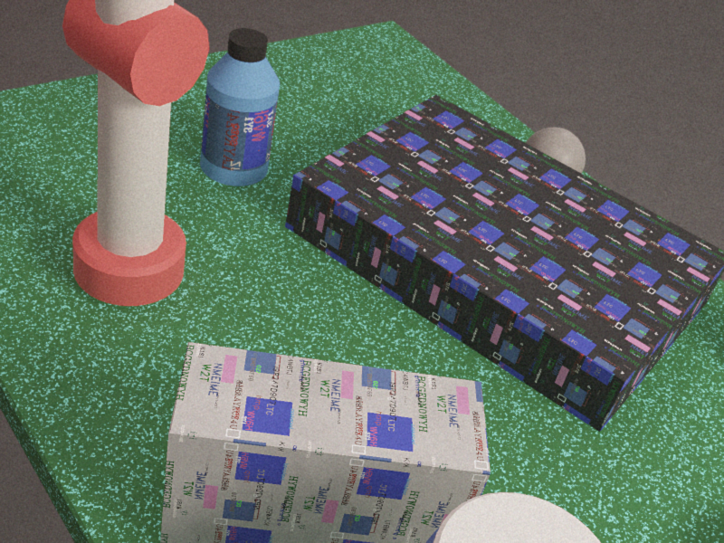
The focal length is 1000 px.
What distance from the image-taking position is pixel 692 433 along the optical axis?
70.0cm

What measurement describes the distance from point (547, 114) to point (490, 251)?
6.657 feet

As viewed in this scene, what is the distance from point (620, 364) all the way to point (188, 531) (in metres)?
0.301

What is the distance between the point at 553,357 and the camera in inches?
26.80

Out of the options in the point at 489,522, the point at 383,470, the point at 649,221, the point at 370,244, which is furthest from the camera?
the point at 649,221

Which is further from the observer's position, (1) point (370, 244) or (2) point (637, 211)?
(2) point (637, 211)

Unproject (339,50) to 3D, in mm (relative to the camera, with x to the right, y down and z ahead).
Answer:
(-23, -228, 1029)

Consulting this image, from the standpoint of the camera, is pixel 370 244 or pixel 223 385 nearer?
pixel 223 385

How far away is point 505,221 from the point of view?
763 millimetres

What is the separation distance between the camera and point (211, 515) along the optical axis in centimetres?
54.3

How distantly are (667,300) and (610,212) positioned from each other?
0.335 ft

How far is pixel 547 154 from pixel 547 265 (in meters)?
0.164

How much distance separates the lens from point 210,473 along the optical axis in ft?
1.704

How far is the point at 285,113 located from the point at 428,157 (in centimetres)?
17.5

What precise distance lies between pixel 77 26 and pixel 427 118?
13.78 inches

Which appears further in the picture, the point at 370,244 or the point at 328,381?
the point at 370,244

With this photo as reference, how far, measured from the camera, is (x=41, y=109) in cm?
85.7

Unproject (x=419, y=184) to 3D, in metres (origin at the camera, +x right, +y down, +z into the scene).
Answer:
(0.045, -0.068, 0.780)

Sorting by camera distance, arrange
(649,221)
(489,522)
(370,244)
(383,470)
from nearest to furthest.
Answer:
(489,522) < (383,470) < (370,244) < (649,221)

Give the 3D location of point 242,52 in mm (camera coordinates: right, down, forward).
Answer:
(-91, -166, 760)

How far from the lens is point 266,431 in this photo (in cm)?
51.0

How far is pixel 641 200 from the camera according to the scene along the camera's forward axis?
8.006ft

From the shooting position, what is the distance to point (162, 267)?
0.686 meters
